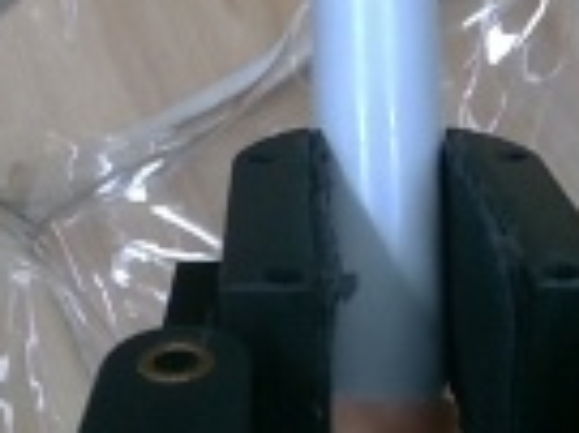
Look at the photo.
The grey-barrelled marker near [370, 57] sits 12 cm from the camera.
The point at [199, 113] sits 29 cm from the camera.
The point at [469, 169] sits 10 cm from the camera.
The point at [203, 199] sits 28 cm from the camera.
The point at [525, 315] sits 8 cm from the camera.
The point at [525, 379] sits 8 cm from the camera.
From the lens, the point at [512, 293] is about 8 cm away.
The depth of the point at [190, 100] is 29 cm.
